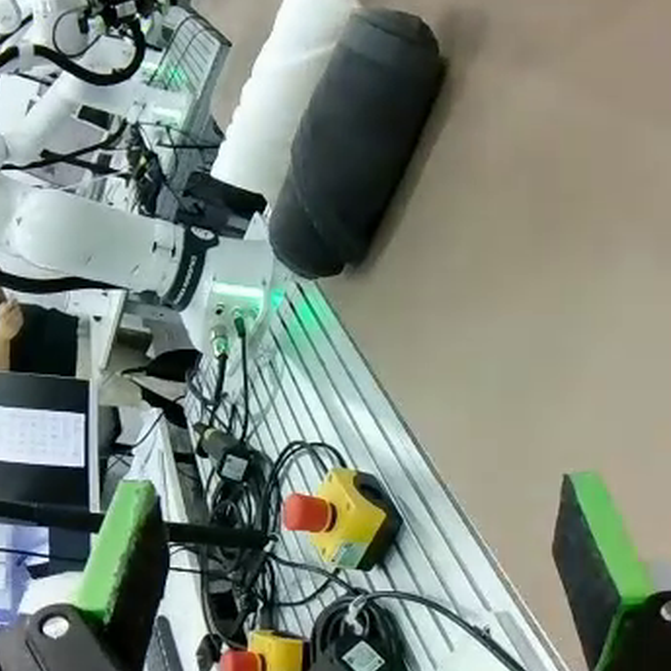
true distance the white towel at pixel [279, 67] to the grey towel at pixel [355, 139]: 188 mm
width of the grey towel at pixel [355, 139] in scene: 87 mm
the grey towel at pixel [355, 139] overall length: 210 mm
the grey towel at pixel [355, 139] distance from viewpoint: 494 mm
